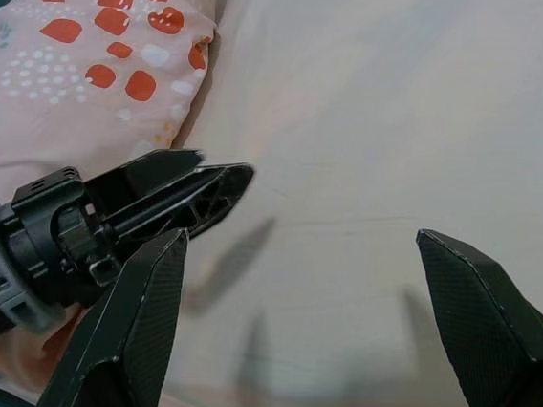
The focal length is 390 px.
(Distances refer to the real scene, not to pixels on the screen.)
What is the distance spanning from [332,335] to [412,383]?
0.041 m

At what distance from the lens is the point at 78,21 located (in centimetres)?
36.7

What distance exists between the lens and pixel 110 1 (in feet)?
1.278

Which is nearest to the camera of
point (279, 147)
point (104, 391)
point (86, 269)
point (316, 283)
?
point (104, 391)

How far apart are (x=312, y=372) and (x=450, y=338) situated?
0.099 metres

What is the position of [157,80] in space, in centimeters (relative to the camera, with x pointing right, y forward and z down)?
(-11.1, 37.5, -12.0)

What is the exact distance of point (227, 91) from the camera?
0.416 m

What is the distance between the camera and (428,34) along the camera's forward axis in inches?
11.21

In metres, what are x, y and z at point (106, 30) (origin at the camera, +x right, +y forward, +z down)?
(-0.159, 0.369, -0.167)

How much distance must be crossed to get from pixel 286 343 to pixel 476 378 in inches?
4.78

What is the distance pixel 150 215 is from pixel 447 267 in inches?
4.97

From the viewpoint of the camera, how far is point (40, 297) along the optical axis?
0.158 metres

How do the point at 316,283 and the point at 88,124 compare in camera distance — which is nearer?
the point at 316,283

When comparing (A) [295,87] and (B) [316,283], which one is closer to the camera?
(B) [316,283]

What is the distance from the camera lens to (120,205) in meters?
0.188

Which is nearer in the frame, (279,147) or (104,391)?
(104,391)

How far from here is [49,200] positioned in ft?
0.511

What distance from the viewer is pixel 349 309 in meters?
0.185

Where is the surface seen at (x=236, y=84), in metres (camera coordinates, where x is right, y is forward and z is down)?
(-0.038, 0.413, -0.128)

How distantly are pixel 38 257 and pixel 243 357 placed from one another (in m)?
0.109

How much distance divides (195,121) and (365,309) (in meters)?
0.293

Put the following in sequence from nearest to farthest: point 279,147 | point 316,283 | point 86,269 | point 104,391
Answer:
point 104,391 < point 86,269 < point 316,283 < point 279,147

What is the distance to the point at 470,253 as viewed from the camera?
3.60 inches
